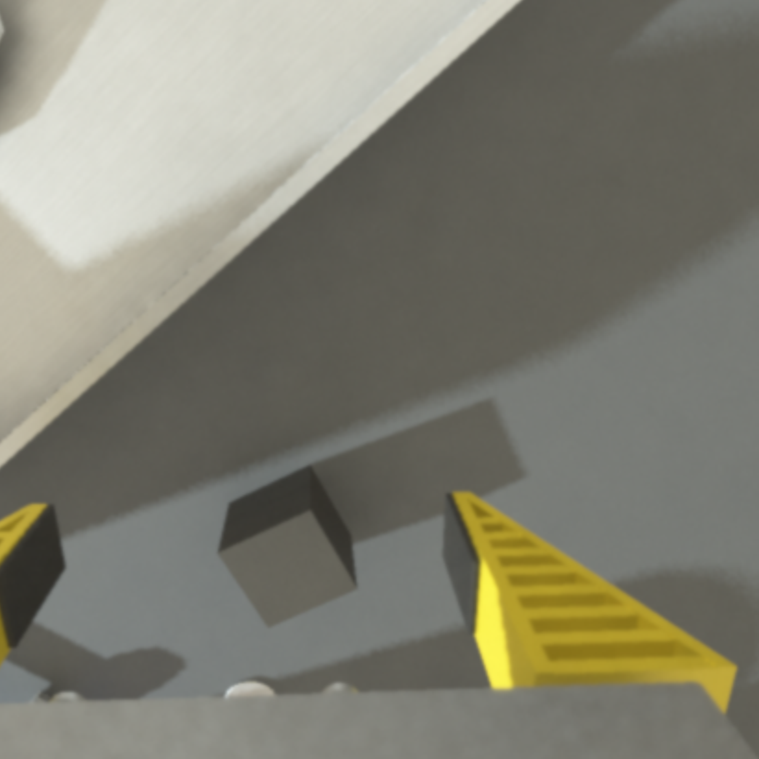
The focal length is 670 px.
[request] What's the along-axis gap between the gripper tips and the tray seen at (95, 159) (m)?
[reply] 0.061 meters along the approach axis.
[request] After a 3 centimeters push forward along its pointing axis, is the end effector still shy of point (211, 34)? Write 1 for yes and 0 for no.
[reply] 1
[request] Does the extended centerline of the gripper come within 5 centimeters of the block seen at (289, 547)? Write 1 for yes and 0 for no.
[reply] 1
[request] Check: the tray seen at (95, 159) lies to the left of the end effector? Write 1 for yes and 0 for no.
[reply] 1
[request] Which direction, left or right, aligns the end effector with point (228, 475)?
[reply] My answer: left.
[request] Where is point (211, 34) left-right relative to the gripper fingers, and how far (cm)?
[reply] From here, 1.1 centimeters to the left.
